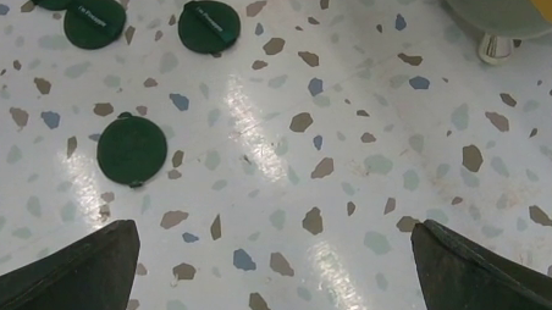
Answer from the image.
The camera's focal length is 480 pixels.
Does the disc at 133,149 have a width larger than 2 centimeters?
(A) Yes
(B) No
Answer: A
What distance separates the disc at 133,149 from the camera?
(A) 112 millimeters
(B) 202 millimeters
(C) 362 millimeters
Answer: C
